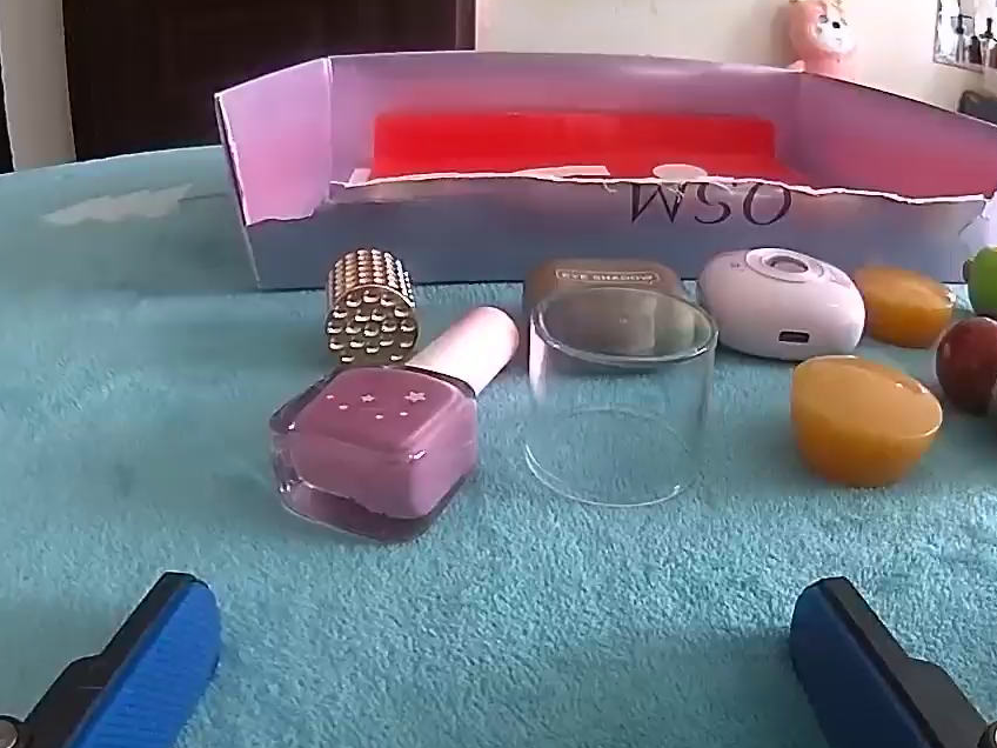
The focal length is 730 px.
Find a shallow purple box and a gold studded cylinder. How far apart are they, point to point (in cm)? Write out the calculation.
Shallow purple box: at (921, 164), depth ~ 31.2 cm
Gold studded cylinder: at (373, 296), depth ~ 18.5 cm
Difference in the image plane ~ 26.1 cm
Depth difference = 31.2 - 18.5 = 12.7 cm
Distance = sqrt(difference in the image plane**2 + depth difference**2) = sqrt(26.1**2 + 12.7**2) = 29.0 cm
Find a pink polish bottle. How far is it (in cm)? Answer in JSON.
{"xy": [373, 451], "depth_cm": 12.9}
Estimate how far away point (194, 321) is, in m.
0.220
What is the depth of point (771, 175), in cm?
39.8
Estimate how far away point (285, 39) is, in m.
1.021
